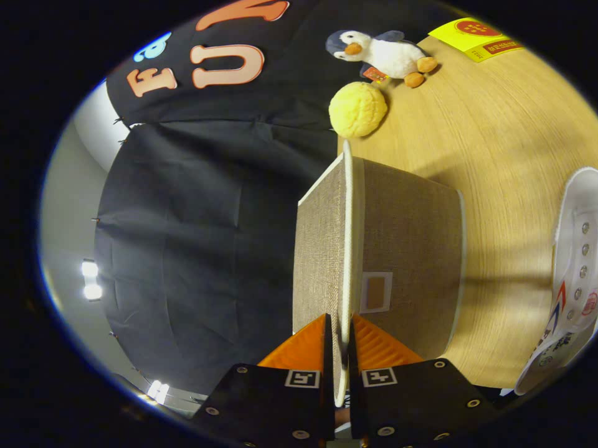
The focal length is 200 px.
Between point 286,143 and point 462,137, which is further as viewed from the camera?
point 286,143

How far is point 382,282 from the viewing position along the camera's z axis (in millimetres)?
152

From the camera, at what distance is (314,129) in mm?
955

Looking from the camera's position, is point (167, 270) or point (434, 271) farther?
point (167, 270)

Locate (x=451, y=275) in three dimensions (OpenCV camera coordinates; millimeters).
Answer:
(176, 70, 184)

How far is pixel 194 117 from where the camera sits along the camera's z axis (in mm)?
862

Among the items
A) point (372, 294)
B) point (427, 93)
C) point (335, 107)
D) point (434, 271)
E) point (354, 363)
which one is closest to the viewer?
point (354, 363)

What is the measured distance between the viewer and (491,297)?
14.5 centimetres

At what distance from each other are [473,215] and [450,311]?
14.7cm

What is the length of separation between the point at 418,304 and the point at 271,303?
839mm

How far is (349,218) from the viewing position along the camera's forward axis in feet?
0.474

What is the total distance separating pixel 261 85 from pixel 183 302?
3.839ft

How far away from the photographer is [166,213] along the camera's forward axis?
34.59 inches

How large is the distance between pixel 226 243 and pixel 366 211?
85.2cm

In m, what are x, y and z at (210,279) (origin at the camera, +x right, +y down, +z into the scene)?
(-0.425, 0.287, 0.864)

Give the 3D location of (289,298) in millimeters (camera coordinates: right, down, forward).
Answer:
(-53, 396, 903)

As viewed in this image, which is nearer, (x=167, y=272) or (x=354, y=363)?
(x=354, y=363)

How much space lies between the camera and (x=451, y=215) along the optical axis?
195 mm

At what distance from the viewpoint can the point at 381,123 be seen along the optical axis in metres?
0.410

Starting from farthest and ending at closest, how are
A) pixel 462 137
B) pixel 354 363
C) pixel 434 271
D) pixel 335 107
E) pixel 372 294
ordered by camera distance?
pixel 335 107, pixel 462 137, pixel 434 271, pixel 372 294, pixel 354 363

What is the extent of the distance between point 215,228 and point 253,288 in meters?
0.361

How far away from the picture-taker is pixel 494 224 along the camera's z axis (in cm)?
15.9

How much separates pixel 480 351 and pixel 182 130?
1.423m
